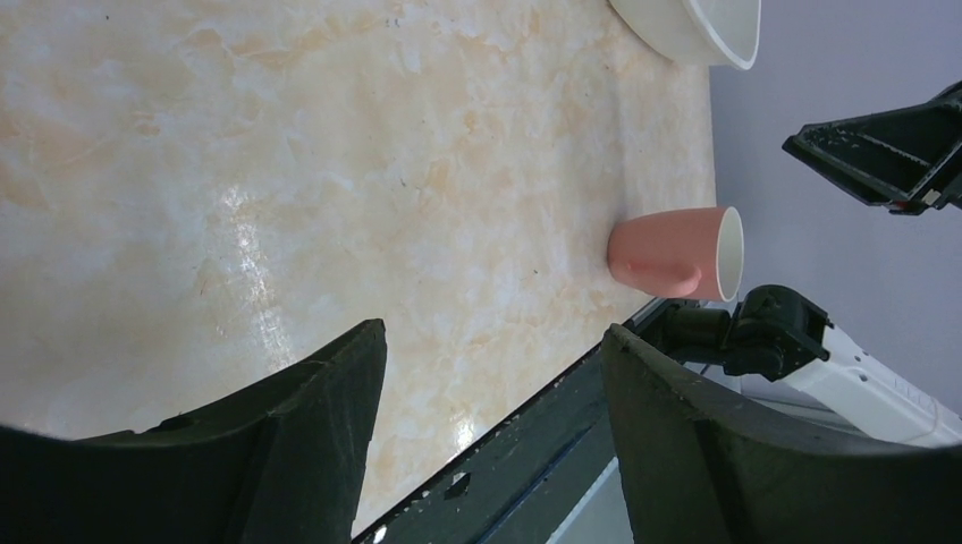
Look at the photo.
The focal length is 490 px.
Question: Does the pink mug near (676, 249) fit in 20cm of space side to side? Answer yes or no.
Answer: Yes.

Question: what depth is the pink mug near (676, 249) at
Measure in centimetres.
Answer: About 40.6cm.

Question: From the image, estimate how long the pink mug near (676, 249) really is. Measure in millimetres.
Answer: About 123mm.

